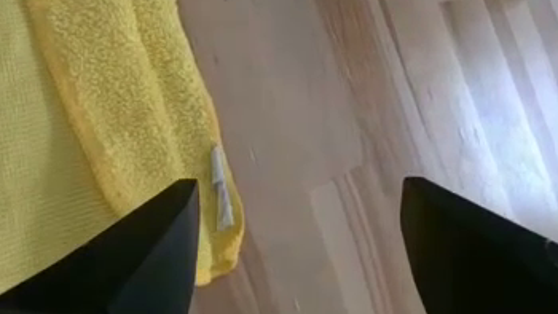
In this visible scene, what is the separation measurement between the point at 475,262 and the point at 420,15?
0.262 m

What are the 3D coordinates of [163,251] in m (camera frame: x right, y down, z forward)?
(-0.017, 0.014, 0.078)

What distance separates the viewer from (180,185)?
10.2cm

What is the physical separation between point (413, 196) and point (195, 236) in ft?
0.140

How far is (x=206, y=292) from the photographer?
22.8cm

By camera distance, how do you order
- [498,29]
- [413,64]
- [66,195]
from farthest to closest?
[498,29]
[413,64]
[66,195]

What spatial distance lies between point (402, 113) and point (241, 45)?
0.104 metres

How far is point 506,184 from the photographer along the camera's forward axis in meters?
0.331

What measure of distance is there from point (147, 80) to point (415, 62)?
0.163 metres

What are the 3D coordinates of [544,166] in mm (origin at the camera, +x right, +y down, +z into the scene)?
(176, 6, 351)

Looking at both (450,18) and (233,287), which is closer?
(233,287)

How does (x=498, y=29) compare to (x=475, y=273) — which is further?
(x=498, y=29)

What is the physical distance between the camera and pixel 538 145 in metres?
0.352

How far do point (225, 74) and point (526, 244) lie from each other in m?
0.186

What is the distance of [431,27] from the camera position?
0.317m

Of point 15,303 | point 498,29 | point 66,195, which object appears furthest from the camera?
point 498,29

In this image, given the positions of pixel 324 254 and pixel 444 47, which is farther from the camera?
pixel 444 47

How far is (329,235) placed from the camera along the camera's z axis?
26.2 cm

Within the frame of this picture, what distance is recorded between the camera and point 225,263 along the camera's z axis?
233 millimetres

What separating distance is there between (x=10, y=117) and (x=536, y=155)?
1.035 ft

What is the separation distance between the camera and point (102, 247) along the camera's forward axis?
7.3 centimetres

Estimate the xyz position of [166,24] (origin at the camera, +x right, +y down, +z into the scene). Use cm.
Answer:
(-5.2, -6.1, 23.2)

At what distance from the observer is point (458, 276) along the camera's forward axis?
85 mm
